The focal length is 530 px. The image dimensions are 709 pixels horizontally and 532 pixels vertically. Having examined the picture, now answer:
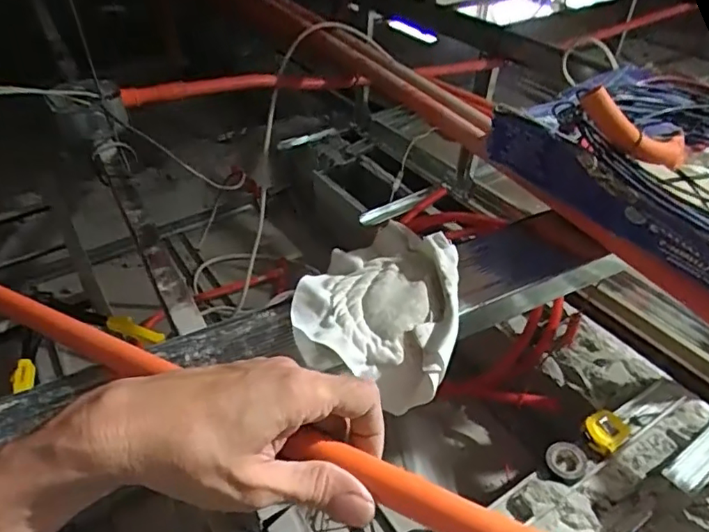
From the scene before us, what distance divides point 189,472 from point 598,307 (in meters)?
1.222

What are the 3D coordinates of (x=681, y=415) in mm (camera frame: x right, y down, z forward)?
(590, 270, 965)

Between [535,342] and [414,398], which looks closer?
[414,398]

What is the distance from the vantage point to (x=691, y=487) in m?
0.831

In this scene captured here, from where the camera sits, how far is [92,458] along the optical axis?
0.231 meters

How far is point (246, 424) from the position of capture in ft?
0.805

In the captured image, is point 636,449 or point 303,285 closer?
point 303,285

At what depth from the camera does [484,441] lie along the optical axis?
1.163m

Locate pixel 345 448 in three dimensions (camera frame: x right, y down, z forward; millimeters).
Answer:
(-5, 98, 287)

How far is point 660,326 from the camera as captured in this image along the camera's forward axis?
122.2 centimetres

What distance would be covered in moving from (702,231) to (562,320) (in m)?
0.760

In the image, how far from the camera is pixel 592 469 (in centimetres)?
85.8

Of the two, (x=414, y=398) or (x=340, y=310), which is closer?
(x=414, y=398)

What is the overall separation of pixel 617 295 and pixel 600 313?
6.2 cm

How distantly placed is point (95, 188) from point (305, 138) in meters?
0.689

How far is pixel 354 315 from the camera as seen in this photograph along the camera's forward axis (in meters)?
0.413

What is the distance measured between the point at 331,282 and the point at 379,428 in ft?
0.576

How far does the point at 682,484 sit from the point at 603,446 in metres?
0.120

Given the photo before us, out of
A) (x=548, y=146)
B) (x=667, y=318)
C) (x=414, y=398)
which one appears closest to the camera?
(x=414, y=398)

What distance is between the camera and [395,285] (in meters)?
0.434

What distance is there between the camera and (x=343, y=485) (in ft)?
0.878

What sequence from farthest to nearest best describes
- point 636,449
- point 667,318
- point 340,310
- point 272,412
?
point 667,318
point 636,449
point 340,310
point 272,412

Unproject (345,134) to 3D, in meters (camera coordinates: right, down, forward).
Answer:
(-0.031, -0.471, 1.910)
